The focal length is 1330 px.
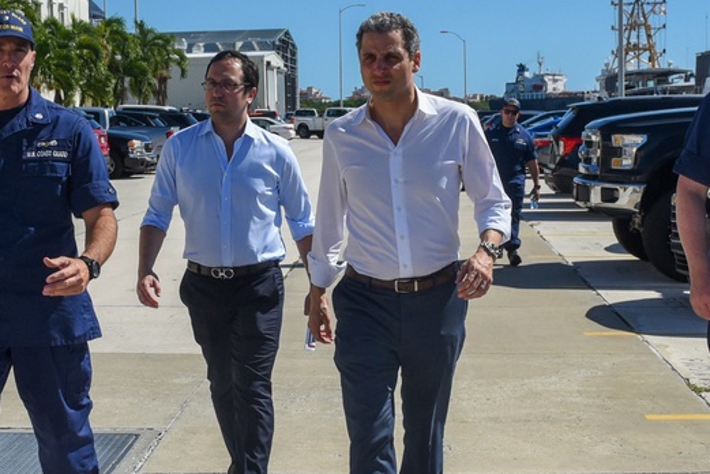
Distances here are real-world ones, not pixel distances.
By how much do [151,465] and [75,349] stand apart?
71.0 inches

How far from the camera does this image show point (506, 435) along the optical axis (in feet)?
21.5

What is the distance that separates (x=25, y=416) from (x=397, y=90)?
3662 millimetres

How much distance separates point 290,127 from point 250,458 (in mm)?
61915

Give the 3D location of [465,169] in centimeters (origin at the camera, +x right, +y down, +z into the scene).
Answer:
(36, -22, 433)

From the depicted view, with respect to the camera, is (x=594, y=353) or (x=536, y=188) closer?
(x=594, y=353)

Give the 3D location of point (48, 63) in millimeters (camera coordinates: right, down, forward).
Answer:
(-11873, -6723, 51334)

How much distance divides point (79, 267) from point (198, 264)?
1179 millimetres

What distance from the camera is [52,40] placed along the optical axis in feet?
172

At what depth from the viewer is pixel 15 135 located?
14.0ft

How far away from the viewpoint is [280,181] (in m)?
5.50

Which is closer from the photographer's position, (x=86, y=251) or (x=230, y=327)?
(x=86, y=251)

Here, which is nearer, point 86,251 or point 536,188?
point 86,251

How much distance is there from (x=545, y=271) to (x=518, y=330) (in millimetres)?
3748

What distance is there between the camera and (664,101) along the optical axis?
21126 mm

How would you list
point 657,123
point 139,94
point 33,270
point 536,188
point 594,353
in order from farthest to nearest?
point 139,94, point 536,188, point 657,123, point 594,353, point 33,270

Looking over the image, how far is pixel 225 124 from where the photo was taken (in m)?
5.38

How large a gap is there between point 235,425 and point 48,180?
1518 mm

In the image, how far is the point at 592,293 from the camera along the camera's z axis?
11701 mm

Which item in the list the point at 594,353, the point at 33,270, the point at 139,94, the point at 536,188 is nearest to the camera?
the point at 33,270

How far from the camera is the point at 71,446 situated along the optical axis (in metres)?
4.45

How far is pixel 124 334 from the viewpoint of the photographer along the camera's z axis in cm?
953

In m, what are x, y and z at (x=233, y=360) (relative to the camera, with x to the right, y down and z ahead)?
(-0.48, 0.49, 5.27)
